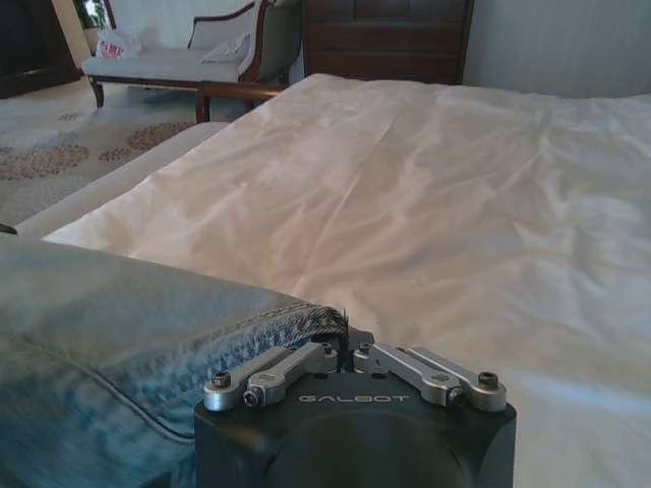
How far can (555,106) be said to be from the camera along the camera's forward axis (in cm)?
123.8

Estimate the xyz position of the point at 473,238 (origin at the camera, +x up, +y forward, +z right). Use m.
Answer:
(0.012, 0.637, 0.245)

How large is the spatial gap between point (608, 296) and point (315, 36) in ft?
9.28

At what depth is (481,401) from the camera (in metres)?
0.12

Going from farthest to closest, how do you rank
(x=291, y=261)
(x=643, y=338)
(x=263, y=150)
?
(x=263, y=150) > (x=291, y=261) > (x=643, y=338)

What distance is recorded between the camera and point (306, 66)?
2.98 m

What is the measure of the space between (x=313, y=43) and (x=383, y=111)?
2041 mm

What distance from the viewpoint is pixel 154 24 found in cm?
368.2

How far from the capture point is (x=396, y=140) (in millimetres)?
976

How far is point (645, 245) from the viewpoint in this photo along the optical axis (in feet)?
1.92

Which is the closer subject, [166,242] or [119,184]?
[166,242]

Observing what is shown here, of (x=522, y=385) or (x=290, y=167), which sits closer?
(x=522, y=385)

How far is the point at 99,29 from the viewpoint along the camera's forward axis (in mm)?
4849

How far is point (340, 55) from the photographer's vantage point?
112.52 inches

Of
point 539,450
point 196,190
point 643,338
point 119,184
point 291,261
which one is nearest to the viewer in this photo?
point 539,450

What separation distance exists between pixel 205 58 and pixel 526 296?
314.0cm

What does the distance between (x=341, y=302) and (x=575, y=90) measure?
3.21m

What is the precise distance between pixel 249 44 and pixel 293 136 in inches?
85.33

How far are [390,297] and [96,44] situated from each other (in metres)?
5.73

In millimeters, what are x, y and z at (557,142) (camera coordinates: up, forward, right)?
(258, 985, 593)

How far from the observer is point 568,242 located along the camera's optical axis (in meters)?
0.62

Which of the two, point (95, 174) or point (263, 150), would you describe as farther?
point (95, 174)

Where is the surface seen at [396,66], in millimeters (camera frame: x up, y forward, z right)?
(1255, 2771, 529)
